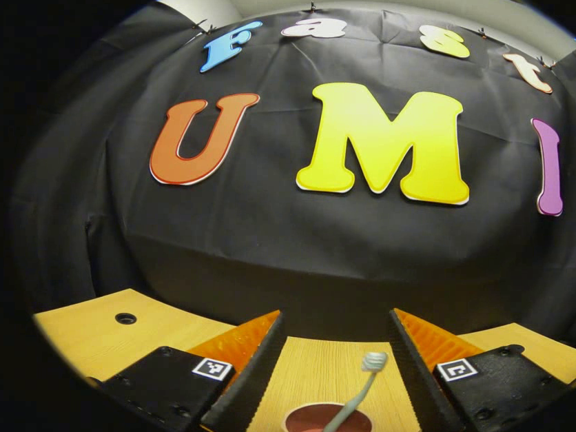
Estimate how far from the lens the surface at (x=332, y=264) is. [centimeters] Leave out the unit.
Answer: 36.8
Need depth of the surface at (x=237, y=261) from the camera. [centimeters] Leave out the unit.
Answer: 40.1
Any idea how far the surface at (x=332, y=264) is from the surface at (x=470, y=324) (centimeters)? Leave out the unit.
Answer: 36.3
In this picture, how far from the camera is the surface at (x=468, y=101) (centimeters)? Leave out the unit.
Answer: 34.5
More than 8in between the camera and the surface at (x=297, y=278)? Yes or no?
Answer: Yes
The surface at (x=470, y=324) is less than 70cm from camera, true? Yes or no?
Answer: Yes
